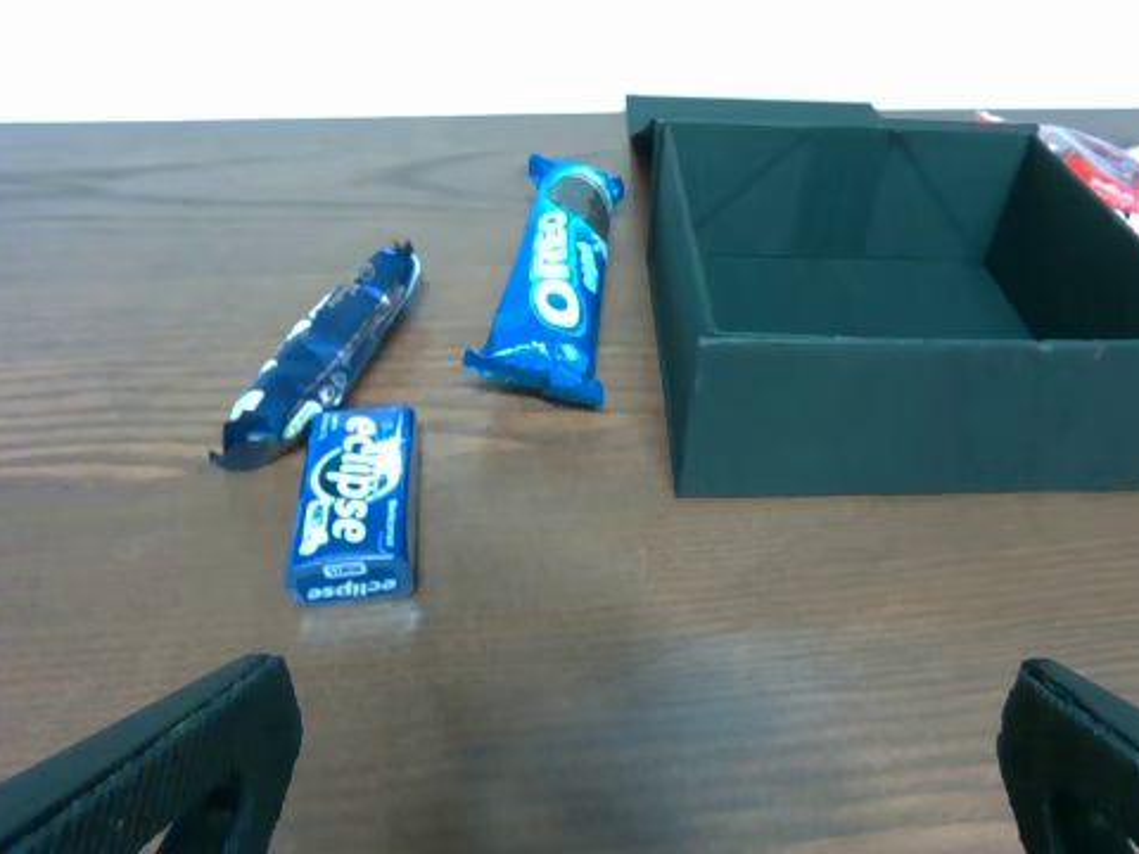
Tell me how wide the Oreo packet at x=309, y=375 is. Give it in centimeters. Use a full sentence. A grasp on the Oreo packet at x=309, y=375 requires a jaw opening of about 3.2 cm.
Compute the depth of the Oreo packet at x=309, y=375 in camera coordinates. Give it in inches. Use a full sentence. The camera is separated from the Oreo packet at x=309, y=375 by 12.2 in.
